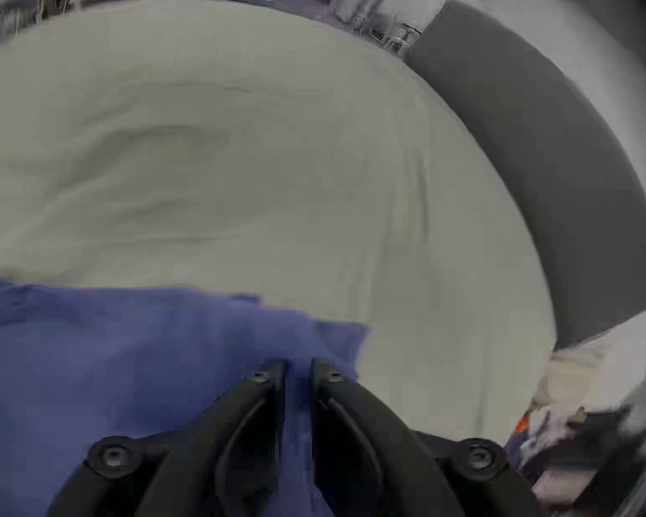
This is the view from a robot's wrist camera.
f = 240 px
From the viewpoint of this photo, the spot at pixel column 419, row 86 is twenty-nine inches away.
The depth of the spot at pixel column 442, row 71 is thirty-one inches.
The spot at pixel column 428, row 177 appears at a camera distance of fourteen inches.
